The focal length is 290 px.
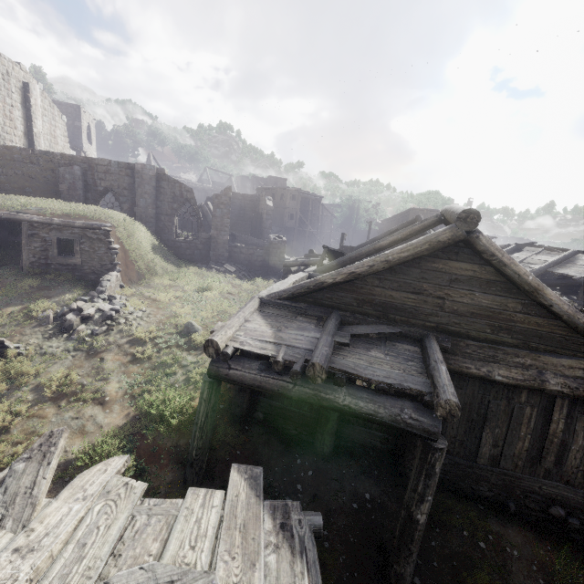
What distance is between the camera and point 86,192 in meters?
20.5

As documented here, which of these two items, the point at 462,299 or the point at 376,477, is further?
the point at 376,477

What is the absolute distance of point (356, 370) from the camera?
18.3ft

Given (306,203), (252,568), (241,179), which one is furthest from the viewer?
(241,179)

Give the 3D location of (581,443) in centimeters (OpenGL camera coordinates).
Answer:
(621, -326, -626)

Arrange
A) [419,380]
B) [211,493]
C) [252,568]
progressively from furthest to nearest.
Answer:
[419,380], [211,493], [252,568]

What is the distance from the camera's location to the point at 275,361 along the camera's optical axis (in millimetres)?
5801

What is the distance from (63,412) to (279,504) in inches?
289

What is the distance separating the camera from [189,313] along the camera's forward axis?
13.8 metres

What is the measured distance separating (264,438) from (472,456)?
5.21 meters

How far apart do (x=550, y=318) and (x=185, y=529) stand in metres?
7.52

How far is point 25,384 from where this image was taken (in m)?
8.38

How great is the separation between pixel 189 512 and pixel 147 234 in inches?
721

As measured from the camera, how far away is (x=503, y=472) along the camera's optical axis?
680 cm

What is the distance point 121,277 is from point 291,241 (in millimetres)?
35565

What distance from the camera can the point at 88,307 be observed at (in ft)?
38.1

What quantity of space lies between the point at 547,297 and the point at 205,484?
8.49 m

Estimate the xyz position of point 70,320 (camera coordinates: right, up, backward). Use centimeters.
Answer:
(-809, -105, -1068)

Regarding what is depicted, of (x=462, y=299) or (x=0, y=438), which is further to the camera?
(x=0, y=438)

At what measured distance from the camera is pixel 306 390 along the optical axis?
5559 millimetres

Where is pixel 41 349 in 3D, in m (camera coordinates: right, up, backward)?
(-8.36, -1.90, -9.74)

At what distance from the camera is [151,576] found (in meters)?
2.67

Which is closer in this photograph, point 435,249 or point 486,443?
point 435,249
